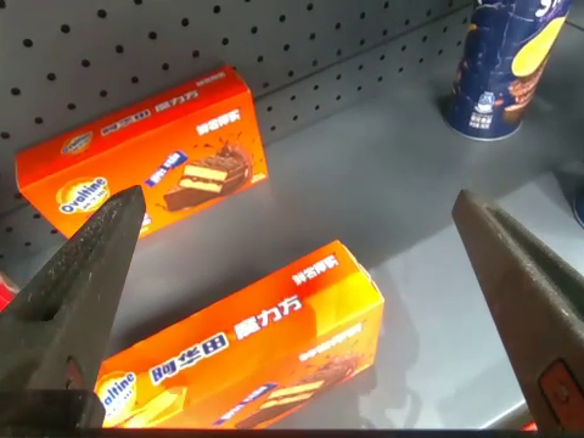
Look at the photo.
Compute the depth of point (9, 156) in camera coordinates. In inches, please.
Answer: About 11.1 in from the camera.
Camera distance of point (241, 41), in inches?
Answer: Roughly 12.3 in from the viewpoint.
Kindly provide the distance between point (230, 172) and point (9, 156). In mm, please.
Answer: 167 mm or so.
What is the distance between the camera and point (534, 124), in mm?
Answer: 377 mm, roughly.
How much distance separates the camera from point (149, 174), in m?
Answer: 0.302 m from the camera.
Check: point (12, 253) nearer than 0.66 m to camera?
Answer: Yes.
